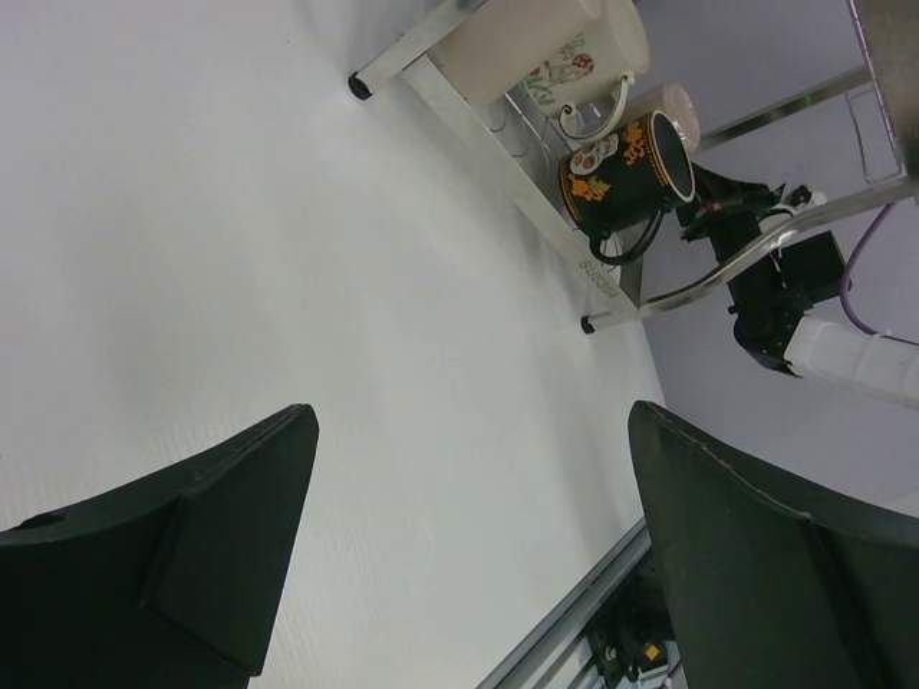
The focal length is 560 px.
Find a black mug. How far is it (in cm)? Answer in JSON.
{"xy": [623, 180], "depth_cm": 57.4}
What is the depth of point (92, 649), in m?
0.067
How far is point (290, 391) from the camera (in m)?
0.378
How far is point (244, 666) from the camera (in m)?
0.105
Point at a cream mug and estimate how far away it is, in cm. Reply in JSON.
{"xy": [595, 65], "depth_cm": 56.9}
